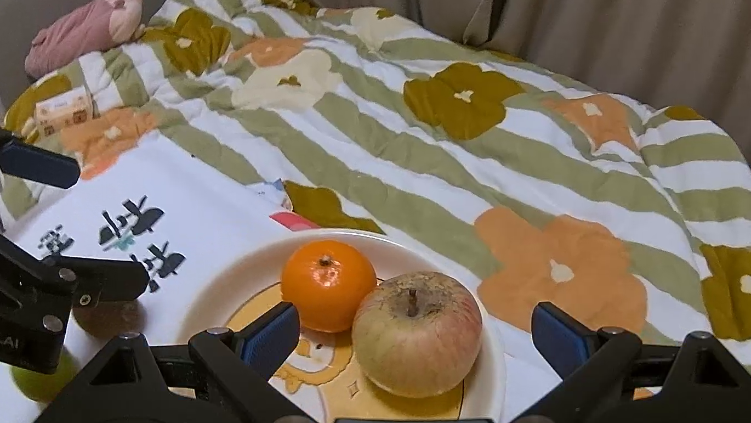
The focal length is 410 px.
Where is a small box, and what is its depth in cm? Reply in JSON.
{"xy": [67, 110], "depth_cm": 66.3}
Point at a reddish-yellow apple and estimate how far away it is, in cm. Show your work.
Pixel: (417, 332)
Opposite edges: (351, 334), (482, 334)
Size in the image = 482 - 351 = 131 px
True size ~ 6.9 cm
Depth = focal length * true size / size in the image = 410 * 6.9 / 131 = 21.6 cm
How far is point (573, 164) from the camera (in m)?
0.67
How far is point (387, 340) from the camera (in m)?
0.20
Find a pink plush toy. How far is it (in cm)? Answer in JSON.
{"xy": [83, 33], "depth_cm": 74.9}
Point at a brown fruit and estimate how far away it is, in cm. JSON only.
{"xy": [111, 318], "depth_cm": 21.8}
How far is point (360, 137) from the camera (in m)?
0.76
